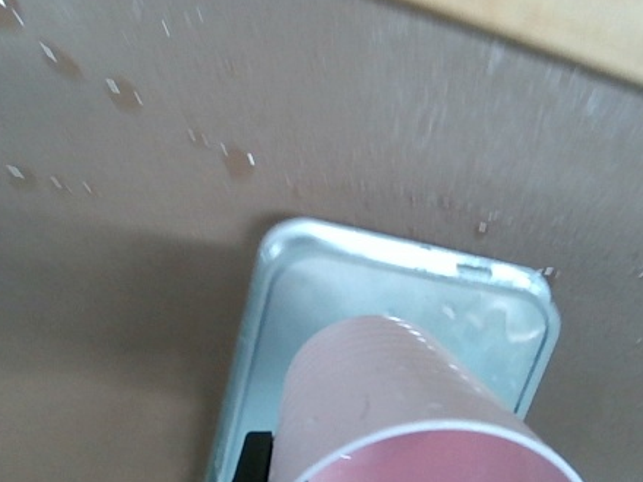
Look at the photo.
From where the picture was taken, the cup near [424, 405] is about 115 mm away.
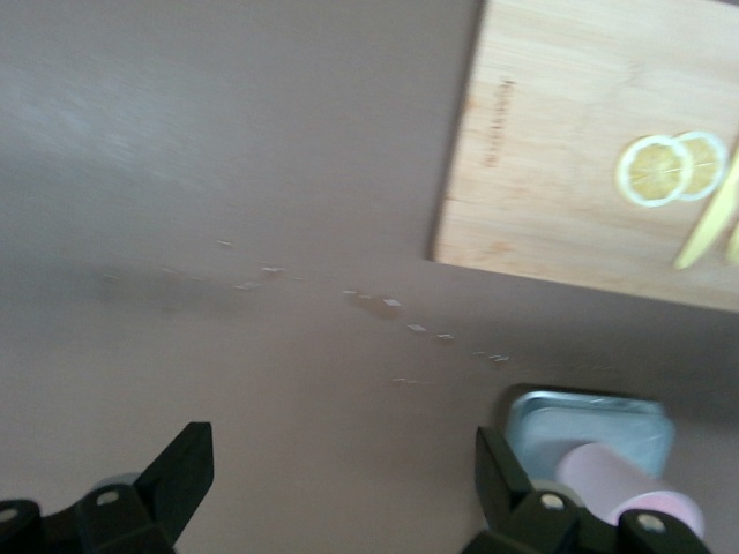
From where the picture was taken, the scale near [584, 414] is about 397 mm away.
